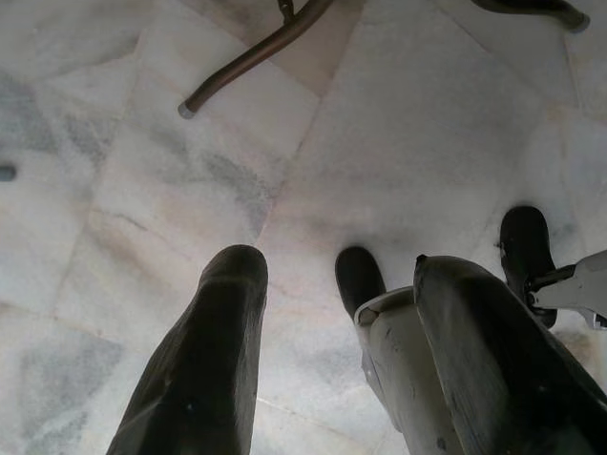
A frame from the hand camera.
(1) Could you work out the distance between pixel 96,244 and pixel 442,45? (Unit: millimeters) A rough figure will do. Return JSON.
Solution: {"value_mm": 662}
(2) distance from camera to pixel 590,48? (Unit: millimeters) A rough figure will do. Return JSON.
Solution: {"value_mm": 617}
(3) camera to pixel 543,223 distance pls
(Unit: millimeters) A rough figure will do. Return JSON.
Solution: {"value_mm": 610}
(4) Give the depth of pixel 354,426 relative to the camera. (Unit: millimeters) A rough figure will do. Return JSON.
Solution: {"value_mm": 650}
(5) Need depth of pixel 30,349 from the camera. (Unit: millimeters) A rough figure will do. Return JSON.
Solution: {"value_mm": 671}
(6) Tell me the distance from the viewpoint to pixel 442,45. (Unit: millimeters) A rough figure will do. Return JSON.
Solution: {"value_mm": 621}
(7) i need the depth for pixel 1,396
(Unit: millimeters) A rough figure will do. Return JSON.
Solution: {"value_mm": 678}
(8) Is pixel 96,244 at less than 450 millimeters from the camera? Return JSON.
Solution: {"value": false}
